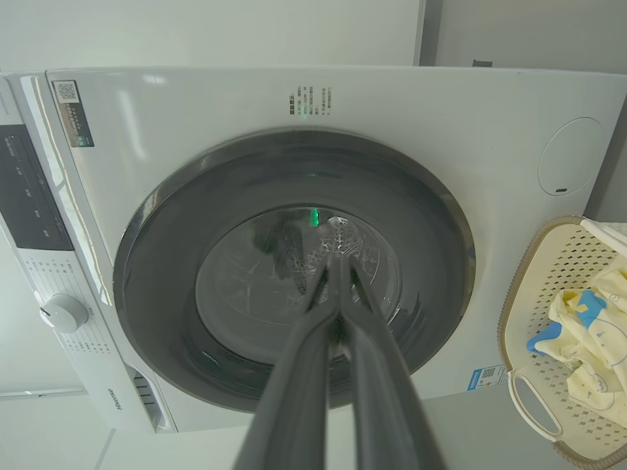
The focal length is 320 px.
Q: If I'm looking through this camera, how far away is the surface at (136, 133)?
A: roughly 31.8 cm
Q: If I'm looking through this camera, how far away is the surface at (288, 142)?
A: roughly 30.1 cm
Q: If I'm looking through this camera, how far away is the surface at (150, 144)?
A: roughly 32.4 cm
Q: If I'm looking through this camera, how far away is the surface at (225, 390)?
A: roughly 46.6 cm
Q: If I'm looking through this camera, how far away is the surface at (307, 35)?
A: roughly 81.4 cm
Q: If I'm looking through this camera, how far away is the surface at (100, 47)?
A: roughly 77.7 cm
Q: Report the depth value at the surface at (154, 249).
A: roughly 34.1 cm
